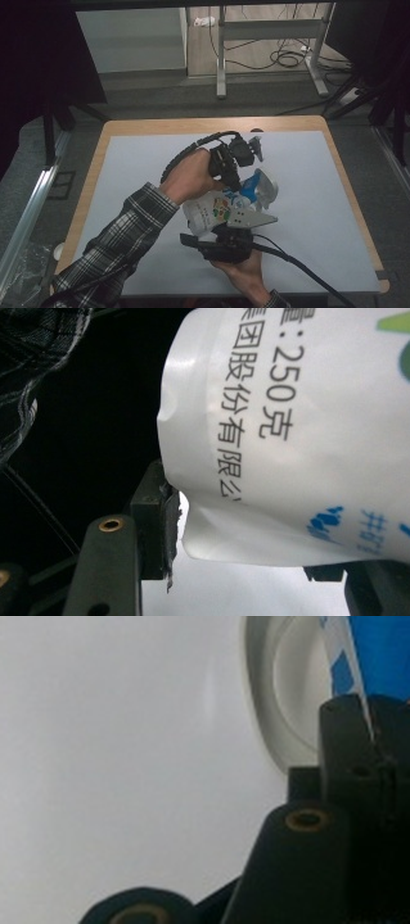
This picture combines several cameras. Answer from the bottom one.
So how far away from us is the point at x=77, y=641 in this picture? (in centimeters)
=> ~28.0 cm
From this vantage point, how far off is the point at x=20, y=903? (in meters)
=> ~0.301 m
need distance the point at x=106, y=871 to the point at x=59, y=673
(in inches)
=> ~4.0 in
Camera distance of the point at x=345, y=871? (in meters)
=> ~0.067 m
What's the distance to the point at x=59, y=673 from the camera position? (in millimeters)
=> ~283 mm
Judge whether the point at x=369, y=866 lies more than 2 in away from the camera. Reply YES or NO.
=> YES
